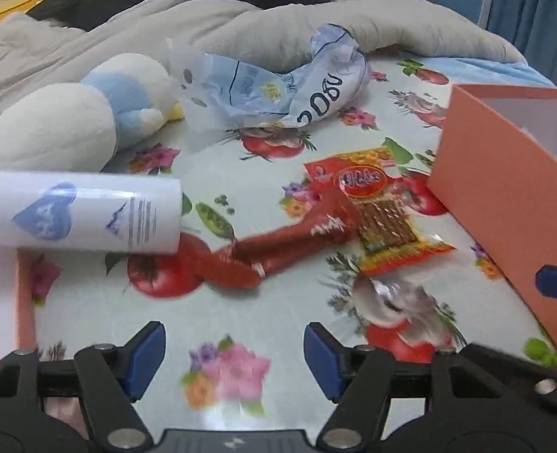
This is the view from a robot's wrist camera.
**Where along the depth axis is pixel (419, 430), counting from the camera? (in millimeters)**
roughly 59mm

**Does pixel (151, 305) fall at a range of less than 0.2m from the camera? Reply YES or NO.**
NO

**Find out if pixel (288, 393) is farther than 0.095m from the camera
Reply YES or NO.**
YES

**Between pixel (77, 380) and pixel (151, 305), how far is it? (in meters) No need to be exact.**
roughly 0.18m

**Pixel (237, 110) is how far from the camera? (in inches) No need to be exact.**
roughly 15in

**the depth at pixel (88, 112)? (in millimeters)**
roughly 281mm

